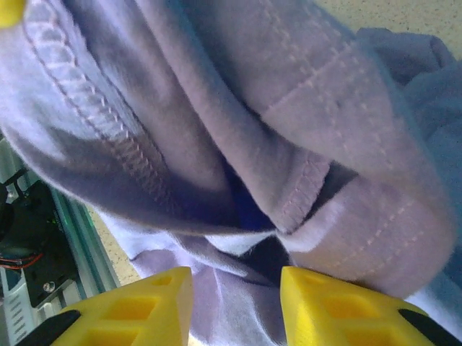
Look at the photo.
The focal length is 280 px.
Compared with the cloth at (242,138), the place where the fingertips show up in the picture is lower.
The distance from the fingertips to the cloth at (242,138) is 5.0 centimeters.
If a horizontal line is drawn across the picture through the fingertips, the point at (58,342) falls below it.
